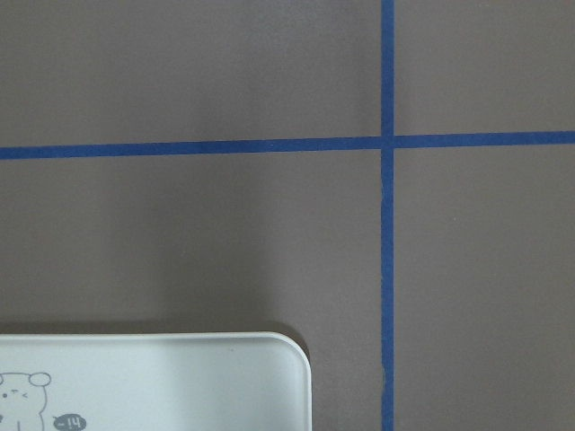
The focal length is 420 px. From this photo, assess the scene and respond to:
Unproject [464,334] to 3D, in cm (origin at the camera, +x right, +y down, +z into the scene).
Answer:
(14.5, 9.8, 33.9)

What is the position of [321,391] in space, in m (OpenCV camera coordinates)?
(0.029, 0.147, 0.345)

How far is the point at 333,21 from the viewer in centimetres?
32.4

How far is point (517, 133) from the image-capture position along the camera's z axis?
0.33 metres

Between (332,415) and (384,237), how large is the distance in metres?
0.15

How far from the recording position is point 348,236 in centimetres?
33.6

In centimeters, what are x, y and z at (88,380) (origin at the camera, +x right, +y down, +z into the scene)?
(-16.5, 13.8, 34.6)

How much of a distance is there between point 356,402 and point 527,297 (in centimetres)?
16.4

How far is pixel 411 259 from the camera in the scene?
0.34 metres

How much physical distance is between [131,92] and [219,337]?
20.8 cm

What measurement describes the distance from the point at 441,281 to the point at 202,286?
19.4 centimetres

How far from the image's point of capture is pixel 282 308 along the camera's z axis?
341 millimetres

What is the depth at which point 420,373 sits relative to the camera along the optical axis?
342 mm

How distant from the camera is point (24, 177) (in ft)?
1.11

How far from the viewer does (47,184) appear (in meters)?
0.34

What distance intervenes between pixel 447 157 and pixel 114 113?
10.55 inches

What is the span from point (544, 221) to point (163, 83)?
322 mm

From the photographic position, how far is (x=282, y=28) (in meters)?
0.33
